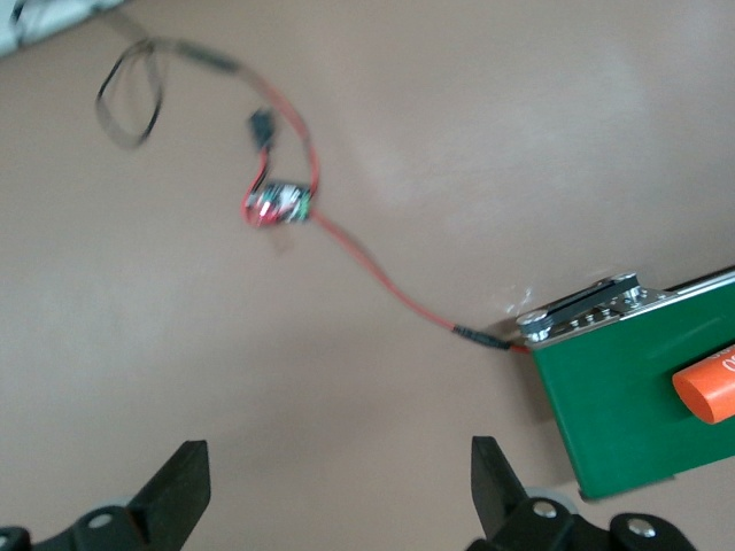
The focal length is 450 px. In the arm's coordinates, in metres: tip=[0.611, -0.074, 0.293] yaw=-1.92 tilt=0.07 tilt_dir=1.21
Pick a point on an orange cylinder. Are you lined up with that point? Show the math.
Orange cylinder: pixel (705, 385)
Where the gripper would land: (381, 314)
Offset right in the image ≈ 0.271 m
Offset up in the image ≈ -0.045 m
Image right, in the arm's axes = (cos(yaw), sin(yaw)) = (cos(-1.92), sin(-1.92)) = (-0.342, -0.940)
Image up, in the arm's axes = (-sin(yaw), cos(yaw)) = (0.940, -0.342)
Move = offset right × image right + offset up × image up = 0.271 × (-0.342, -0.940) + (-0.045) × (0.940, -0.342) = (-0.135, -0.239) m
New position = tip + move = (0.611, -0.074) + (-0.135, -0.239) = (0.476, -0.313) m
Length of the move = √((-0.135)² + (-0.239)²) = 0.274 m
Lined up (within 0.02 m)? 0.274 ≥ 0.02, so no
